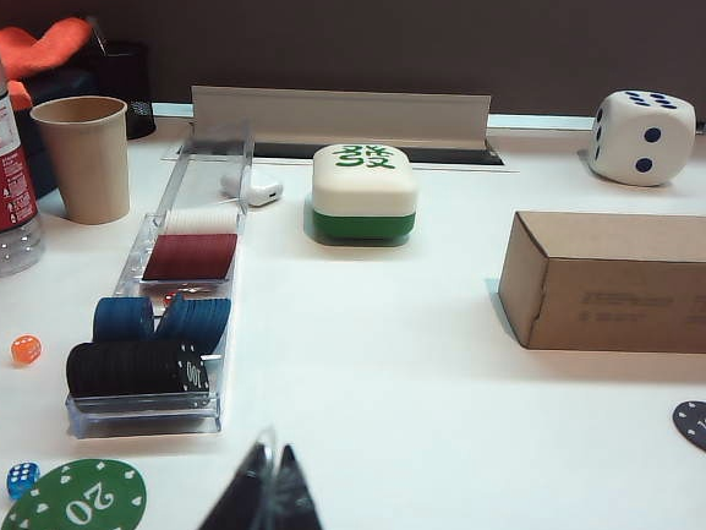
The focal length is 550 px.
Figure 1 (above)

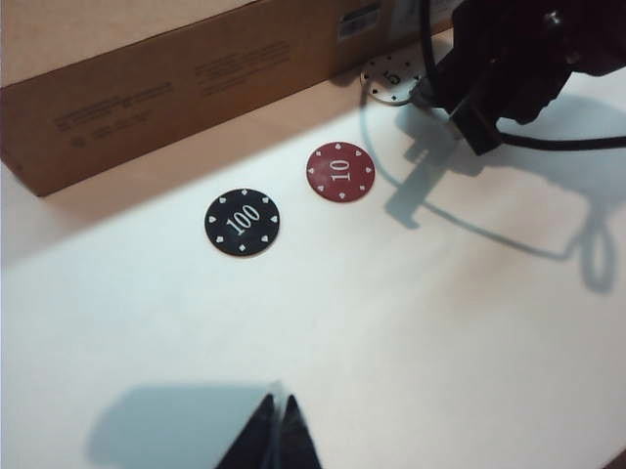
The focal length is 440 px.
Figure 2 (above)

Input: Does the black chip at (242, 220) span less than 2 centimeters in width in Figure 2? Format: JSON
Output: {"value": false}
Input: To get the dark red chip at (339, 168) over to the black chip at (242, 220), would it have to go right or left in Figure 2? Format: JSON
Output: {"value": "left"}
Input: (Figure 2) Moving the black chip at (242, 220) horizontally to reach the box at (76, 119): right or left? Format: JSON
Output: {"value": "left"}
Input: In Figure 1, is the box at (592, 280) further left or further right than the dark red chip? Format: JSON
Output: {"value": "right"}
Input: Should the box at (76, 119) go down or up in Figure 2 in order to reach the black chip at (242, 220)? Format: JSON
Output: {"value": "down"}
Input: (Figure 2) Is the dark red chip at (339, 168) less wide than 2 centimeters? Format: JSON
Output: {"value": false}
